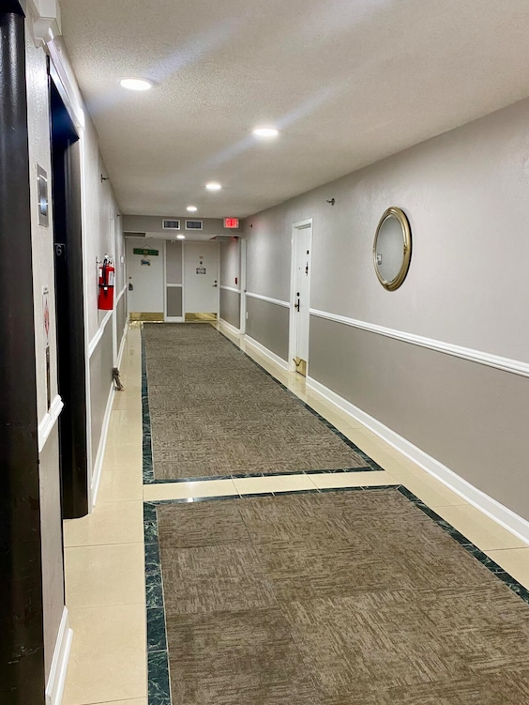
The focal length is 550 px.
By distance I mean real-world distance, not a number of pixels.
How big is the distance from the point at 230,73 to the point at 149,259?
1158 cm

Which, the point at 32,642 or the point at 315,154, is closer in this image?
the point at 32,642

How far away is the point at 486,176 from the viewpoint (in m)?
3.29

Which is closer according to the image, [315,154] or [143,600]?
[143,600]

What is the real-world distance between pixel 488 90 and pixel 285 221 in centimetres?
494

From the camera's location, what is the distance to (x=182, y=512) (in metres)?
3.15

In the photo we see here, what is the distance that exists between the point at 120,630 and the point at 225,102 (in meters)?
2.71

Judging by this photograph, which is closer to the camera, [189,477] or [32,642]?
[32,642]

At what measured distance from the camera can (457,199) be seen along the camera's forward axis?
3584 mm

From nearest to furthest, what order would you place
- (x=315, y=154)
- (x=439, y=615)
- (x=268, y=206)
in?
(x=439, y=615)
(x=315, y=154)
(x=268, y=206)

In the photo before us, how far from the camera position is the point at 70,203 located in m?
2.82

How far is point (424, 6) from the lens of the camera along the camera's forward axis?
6.39 feet

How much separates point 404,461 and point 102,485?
7.07 feet

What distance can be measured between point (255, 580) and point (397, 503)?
1.20 m

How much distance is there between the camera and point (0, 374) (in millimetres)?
1440

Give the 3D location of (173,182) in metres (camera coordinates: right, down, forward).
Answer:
(-1.00, -1.88, 6.18)

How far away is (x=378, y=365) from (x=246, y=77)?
2.73 metres

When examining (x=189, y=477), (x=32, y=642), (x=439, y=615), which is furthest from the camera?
(x=189, y=477)

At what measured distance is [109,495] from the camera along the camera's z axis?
3341 mm

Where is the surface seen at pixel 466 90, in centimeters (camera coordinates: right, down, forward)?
(103, -133, 284)

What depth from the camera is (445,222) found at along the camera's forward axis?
12.2 ft

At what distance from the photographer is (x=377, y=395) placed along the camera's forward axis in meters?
4.79

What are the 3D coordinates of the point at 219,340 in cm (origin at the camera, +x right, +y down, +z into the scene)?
(-84, -22, 1030)
